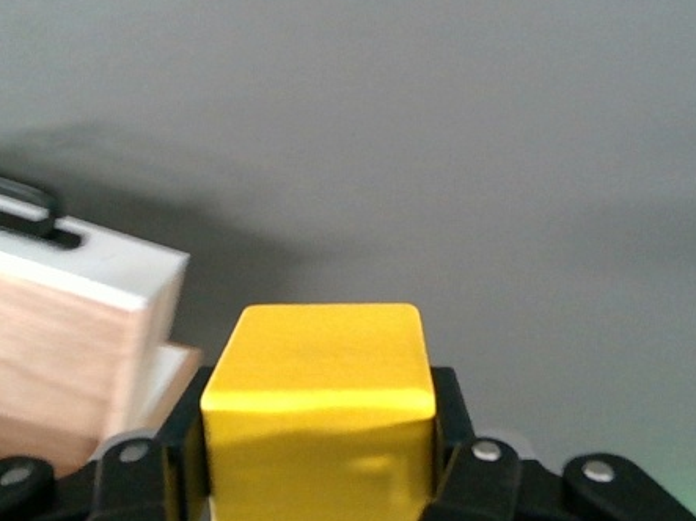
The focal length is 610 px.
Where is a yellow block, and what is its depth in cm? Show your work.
Location: (319, 400)
Edges: (206, 435), (432, 435)
Size in the image = 432 - 206 = 226 px
Actual size: about 4.7 cm
Depth = focal length * actual size / size in the image = 610 * 4.7 / 226 = 12.7 cm
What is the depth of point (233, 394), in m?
0.126
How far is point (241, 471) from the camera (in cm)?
12.7
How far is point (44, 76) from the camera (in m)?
0.517
